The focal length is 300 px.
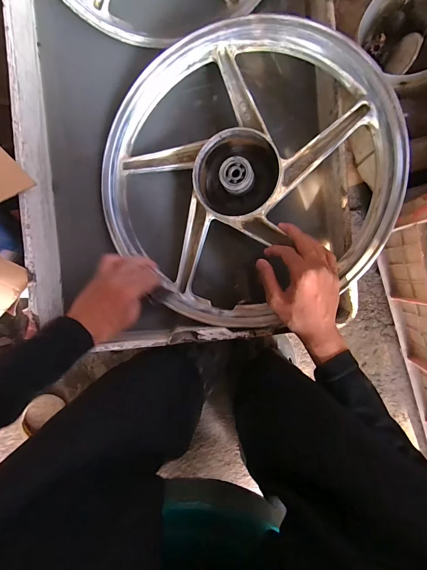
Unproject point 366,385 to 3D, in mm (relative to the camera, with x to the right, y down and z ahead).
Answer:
(184, 121, 361)

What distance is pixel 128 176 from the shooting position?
1.628ft

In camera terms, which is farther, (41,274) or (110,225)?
(110,225)

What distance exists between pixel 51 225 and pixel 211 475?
0.526 meters

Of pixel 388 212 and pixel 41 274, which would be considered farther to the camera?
pixel 41 274

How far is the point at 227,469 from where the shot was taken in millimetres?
565

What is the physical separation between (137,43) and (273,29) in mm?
226

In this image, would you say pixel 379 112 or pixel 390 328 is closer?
pixel 379 112

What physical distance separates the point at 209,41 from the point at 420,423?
2.467ft

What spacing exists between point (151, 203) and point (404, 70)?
1.372 ft

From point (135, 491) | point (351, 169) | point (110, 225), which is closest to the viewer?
point (135, 491)

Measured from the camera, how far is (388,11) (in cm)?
44.0

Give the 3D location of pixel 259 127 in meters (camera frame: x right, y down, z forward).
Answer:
(0.068, -0.235, 0.447)

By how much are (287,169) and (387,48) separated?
0.800ft

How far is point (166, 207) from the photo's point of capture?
50.2 cm

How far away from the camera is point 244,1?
0.494 metres

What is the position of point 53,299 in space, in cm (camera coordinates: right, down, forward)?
(-25.0, 2.2, 46.6)

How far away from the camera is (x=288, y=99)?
1.626 ft

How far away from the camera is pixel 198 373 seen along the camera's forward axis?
488 millimetres

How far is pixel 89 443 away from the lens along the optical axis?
380 millimetres

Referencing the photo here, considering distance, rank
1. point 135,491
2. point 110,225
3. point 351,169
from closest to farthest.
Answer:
point 135,491 → point 110,225 → point 351,169

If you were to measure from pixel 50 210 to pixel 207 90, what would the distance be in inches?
12.81

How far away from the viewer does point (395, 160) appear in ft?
1.275
